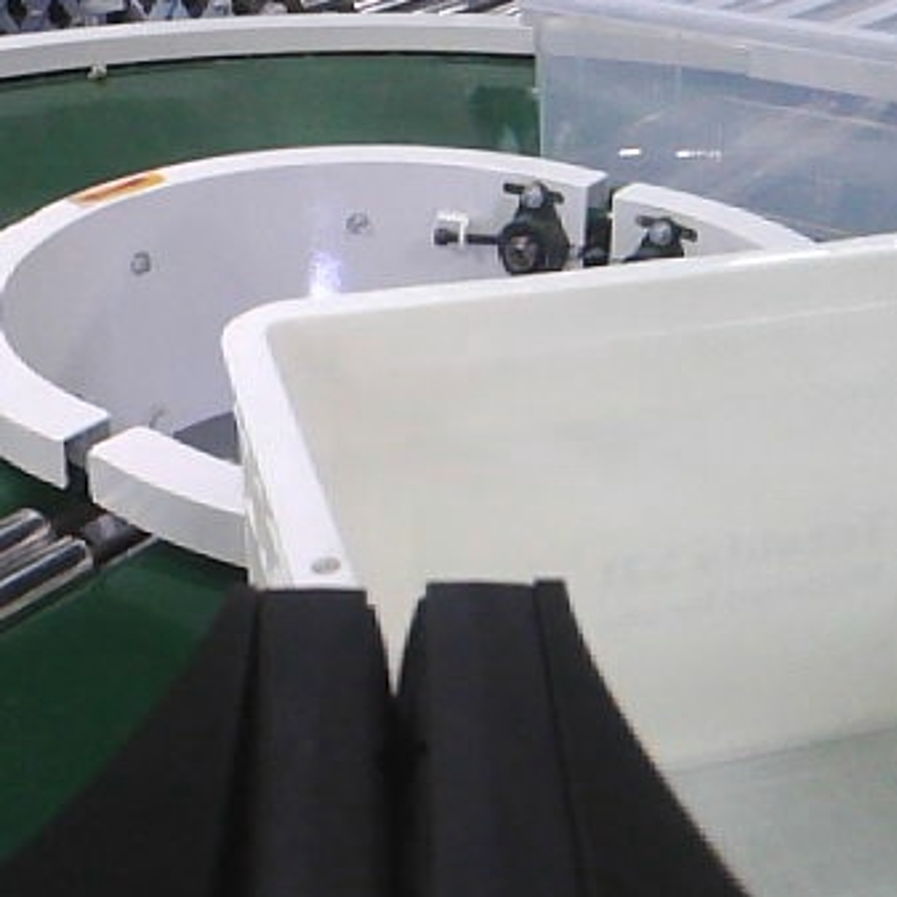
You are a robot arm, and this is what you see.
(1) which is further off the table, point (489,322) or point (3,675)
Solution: point (489,322)
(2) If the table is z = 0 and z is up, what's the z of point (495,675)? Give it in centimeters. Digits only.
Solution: 32.8
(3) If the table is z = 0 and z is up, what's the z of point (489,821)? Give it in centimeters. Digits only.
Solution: 33.0
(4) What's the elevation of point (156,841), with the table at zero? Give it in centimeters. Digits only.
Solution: 33.4
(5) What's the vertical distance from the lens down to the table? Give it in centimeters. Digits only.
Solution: 39.8
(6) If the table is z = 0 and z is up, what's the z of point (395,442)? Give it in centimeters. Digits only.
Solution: 17.3
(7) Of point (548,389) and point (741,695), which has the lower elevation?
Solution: point (741,695)
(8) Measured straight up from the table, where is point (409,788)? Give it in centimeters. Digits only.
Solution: 32.8
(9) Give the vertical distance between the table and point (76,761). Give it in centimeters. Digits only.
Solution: 0.0
